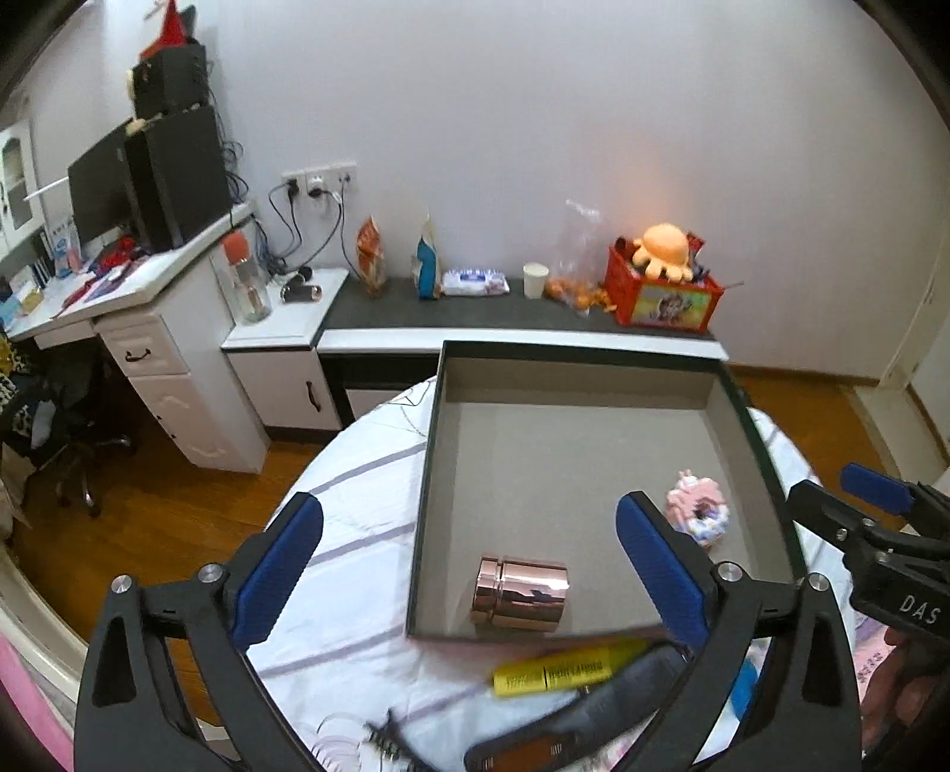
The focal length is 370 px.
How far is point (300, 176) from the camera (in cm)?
87.8
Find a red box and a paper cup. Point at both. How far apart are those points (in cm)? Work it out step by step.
Red box: pixel (662, 294), depth: about 90.2 cm
Paper cup: pixel (536, 279), depth: about 101.9 cm
Offset across the image: about 35.5 cm
Depth offset = 101.9 - 90.2 = 11.7 cm
Straight-line distance = sqrt(offset across the image^2 + depth offset^2) = sqrt(35.5^2 + 11.7^2) = 37.4 cm
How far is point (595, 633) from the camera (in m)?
0.153
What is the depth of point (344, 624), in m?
0.200
